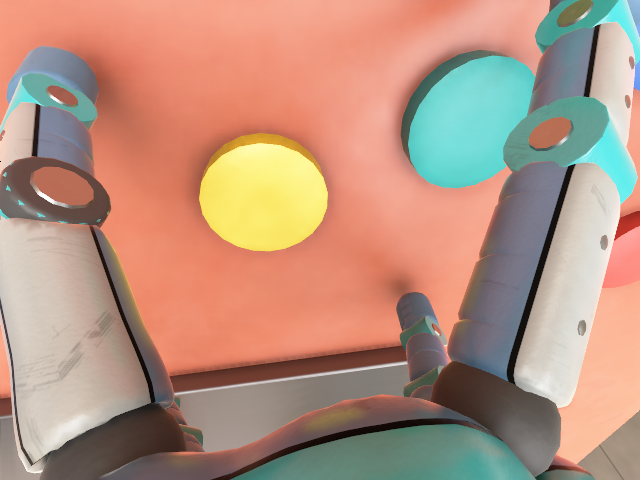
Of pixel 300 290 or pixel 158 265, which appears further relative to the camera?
pixel 300 290

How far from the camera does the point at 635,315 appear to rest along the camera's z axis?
217mm

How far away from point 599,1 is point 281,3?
2.78 inches

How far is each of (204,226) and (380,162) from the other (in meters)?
0.070

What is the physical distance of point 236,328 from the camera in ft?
0.574

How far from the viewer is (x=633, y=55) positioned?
0.060 m

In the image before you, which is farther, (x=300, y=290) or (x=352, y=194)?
(x=300, y=290)

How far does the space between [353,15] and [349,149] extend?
4.0 cm

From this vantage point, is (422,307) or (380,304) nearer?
(422,307)

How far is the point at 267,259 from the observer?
149 mm

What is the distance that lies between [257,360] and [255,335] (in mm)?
23

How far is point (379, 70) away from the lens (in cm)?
10.7

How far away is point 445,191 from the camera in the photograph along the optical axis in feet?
0.456

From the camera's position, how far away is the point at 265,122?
0.113 metres

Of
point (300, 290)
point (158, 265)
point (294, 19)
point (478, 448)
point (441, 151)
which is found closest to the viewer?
point (478, 448)

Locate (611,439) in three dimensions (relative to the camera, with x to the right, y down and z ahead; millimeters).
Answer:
(1119, 766, 1349)

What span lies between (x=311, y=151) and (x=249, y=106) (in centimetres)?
2.5

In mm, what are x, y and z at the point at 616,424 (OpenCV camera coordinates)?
(286, 178, 339)

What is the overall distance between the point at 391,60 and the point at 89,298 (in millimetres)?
100

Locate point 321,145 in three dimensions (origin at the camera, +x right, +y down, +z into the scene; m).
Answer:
(0.001, -0.032, 0.120)

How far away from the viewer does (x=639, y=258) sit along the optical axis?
0.166 metres

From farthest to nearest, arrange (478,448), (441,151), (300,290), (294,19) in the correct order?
(300,290), (441,151), (294,19), (478,448)

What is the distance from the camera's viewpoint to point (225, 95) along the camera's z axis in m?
0.106
